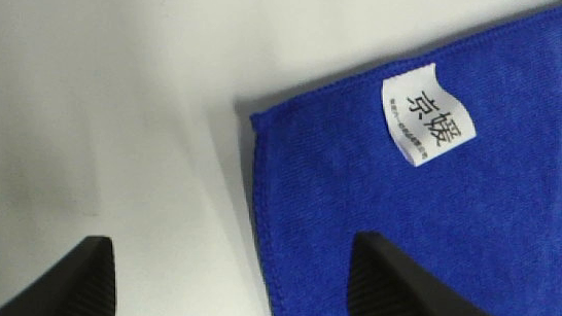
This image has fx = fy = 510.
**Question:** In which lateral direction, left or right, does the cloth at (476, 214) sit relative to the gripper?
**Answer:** right

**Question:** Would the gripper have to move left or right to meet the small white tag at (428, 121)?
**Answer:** right

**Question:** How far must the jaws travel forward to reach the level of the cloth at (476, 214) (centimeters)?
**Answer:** 7.3cm

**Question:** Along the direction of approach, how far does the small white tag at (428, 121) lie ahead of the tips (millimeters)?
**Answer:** 63mm

